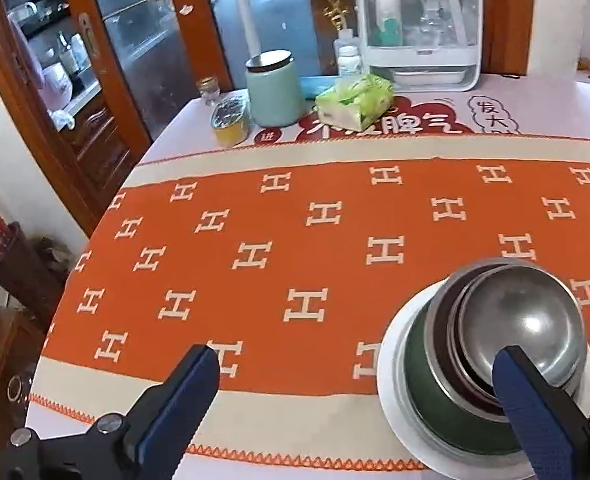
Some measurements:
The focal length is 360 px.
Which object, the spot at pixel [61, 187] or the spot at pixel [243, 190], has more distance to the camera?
spot at pixel [61, 187]

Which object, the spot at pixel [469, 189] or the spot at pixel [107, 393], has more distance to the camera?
spot at pixel [469, 189]

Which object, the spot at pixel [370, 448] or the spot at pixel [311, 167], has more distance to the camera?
spot at pixel [311, 167]

